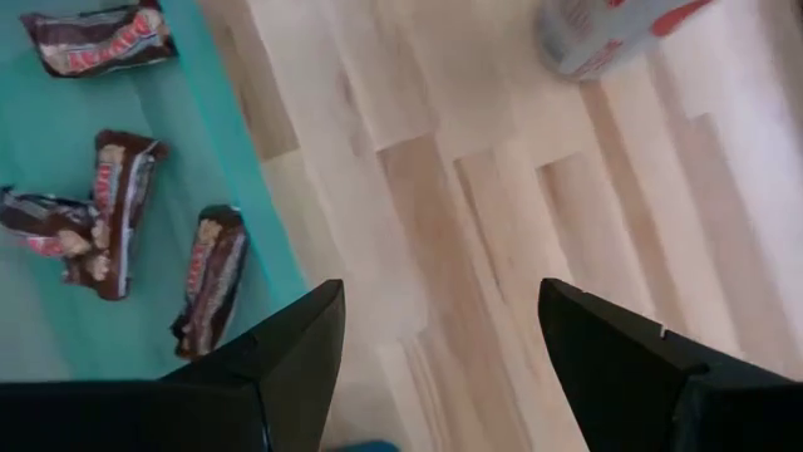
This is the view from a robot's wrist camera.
1. Relative to the gripper's fingertips, what are the x, y and z of the maroon-brown candy bar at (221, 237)? Camera axes x right, y down, z forward; units centimetres.
(-12.0, -1.1, 12.7)
